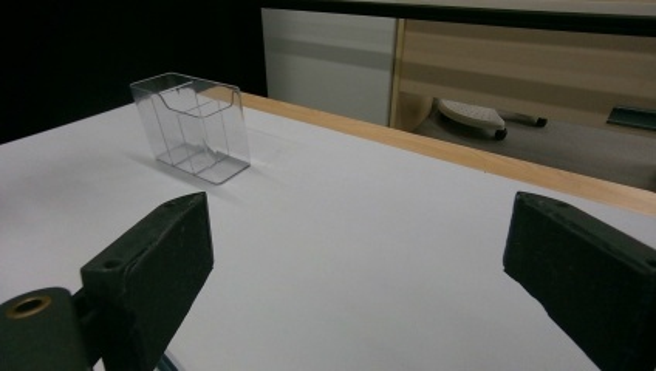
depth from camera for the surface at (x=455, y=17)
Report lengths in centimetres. The depth is 96.3 cm.
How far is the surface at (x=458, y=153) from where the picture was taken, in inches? Around 19.0 in.
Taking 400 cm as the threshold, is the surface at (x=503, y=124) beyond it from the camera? No.
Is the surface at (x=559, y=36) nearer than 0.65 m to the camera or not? No.
